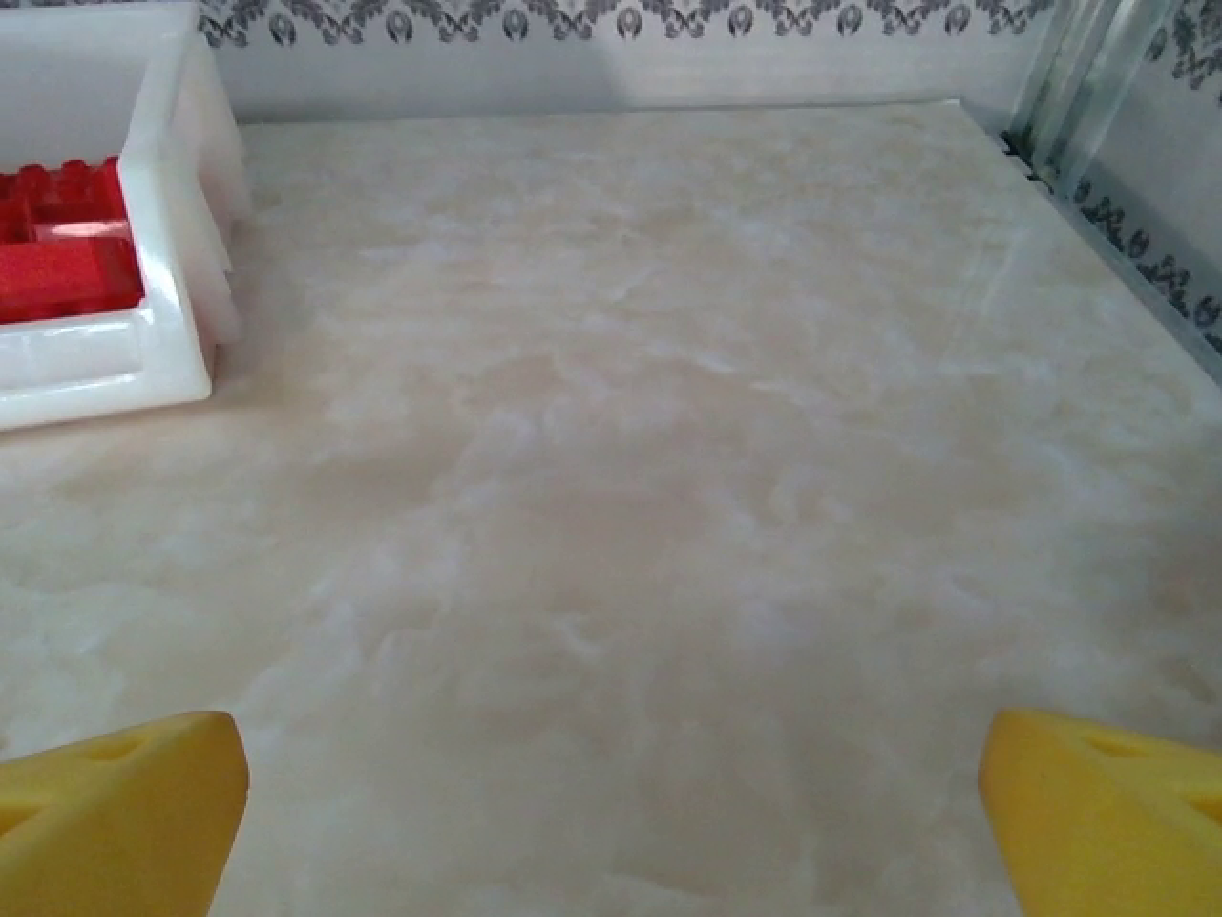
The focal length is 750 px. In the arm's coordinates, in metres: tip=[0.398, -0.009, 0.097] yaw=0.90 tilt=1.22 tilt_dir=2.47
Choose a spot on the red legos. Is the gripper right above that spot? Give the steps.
Red legos: pixel (67, 239)
Spot straight below the gripper: below the picture
Gap right in the picture: about -0.172 m
Gap up in the picture: about 0.179 m
Picture right, in the arm's axes = (cos(yaw), sin(yaw)) = (cos(0.90), sin(0.90)) = (0.622, 0.783)
Picture up, in the arm's axes = (-sin(yaw), cos(yaw)) = (-0.783, 0.622)
Move = gap right * picture right + gap up * picture up = -0.172 * (0.622, 0.783) + 0.179 * (-0.783, 0.622) = (-0.247, -0.023) m
Target = tip + move = (0.398, -0.009) + (-0.247, -0.023) = (0.151, -0.032) m
Distance to move = sqrt((-0.247)^2 + (-0.023)^2) = 0.248 m
Lined up (within 0.02 m)? 0.248 >= 0.02, so no
